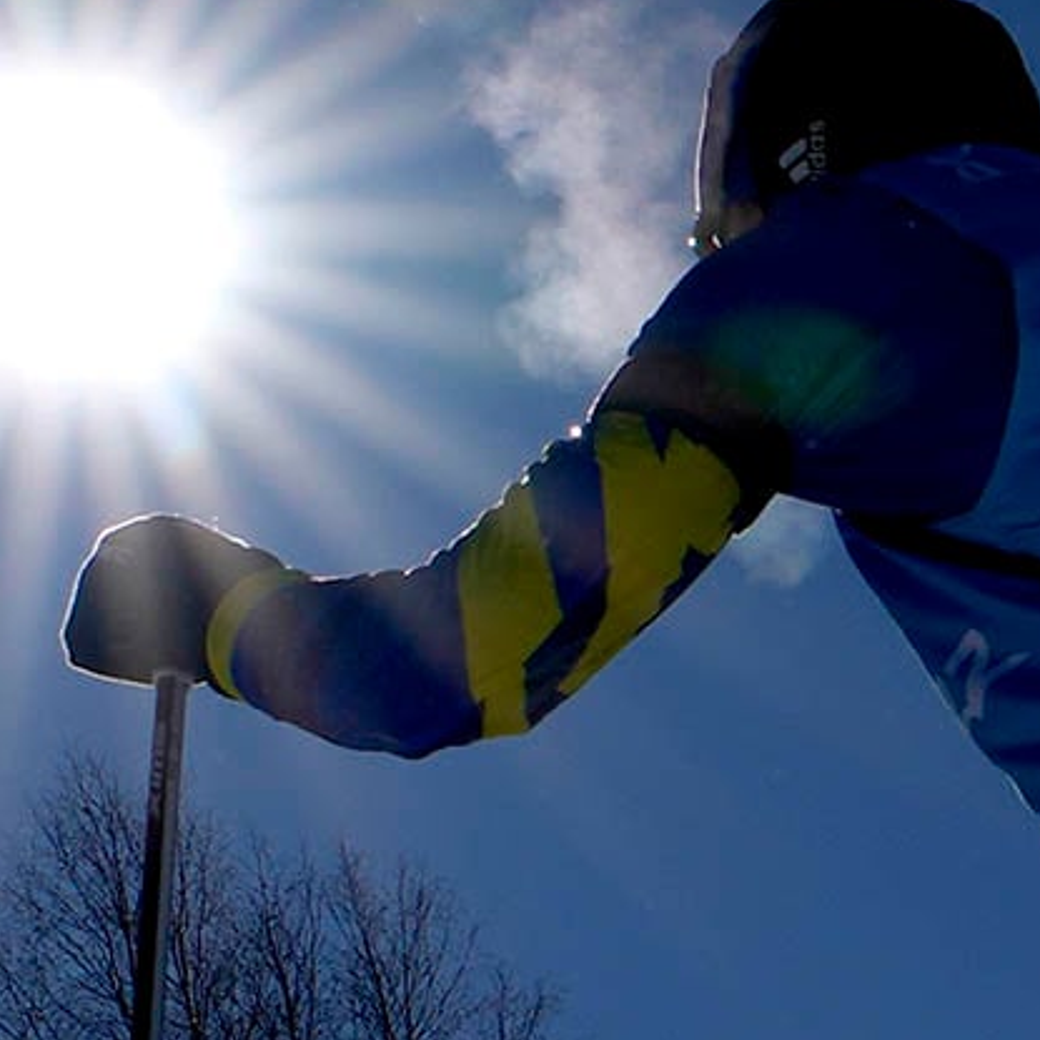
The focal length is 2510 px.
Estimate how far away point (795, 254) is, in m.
1.320
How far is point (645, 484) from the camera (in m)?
1.302
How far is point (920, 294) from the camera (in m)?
1.296
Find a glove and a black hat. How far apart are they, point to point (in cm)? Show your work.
Glove: pixel (156, 597), depth ≈ 148.9 cm
Black hat: pixel (850, 86), depth ≈ 161.7 cm
Offset in the image plane ≈ 52.4 cm
Depth offset = 161.7 - 148.9 = 12.8 cm
Total distance = √(offset in the image plane² + depth offset²) = √(52.4² + 12.8²) = 53.9 cm
